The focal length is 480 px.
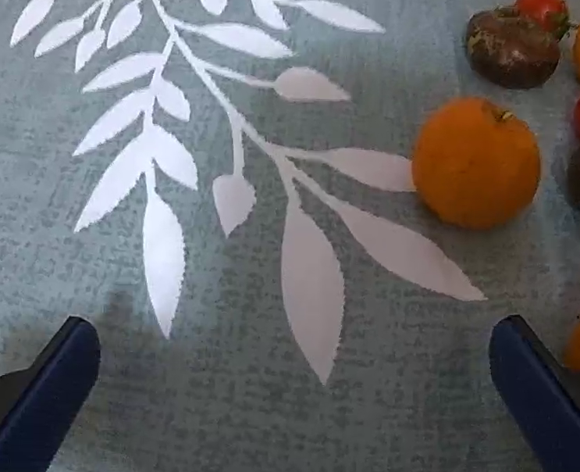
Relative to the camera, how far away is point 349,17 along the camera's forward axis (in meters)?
0.197

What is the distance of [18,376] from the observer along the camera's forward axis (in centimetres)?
8.4

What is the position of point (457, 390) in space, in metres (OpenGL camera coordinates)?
(0.043, -0.041, -0.116)

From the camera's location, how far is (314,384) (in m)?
0.117

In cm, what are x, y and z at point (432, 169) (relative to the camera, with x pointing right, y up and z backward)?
(4.0, 1.8, -13.0)

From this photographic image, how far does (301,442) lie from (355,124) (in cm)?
10.6

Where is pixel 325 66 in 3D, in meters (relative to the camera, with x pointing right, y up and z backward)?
(0.014, 0.066, -0.180)

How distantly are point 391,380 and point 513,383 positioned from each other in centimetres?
3.2

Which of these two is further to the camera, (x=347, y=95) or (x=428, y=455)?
(x=347, y=95)

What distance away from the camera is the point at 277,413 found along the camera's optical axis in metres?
0.113

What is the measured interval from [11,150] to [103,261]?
6.8 centimetres

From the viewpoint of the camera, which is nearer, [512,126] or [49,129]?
[512,126]

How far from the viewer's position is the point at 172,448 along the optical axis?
108 millimetres

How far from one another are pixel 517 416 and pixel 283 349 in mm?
61

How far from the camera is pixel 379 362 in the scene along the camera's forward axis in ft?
0.395

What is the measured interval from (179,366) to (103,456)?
0.032 m

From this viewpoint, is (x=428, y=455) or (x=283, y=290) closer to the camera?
(x=428, y=455)

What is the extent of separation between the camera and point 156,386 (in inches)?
4.59

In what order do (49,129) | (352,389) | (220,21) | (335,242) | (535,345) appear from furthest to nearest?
(220,21)
(49,129)
(335,242)
(352,389)
(535,345)

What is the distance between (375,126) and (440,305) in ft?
0.223

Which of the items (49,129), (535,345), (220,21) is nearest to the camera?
(535,345)

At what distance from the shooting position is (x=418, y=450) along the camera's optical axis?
107mm

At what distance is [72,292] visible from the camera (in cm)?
13.0
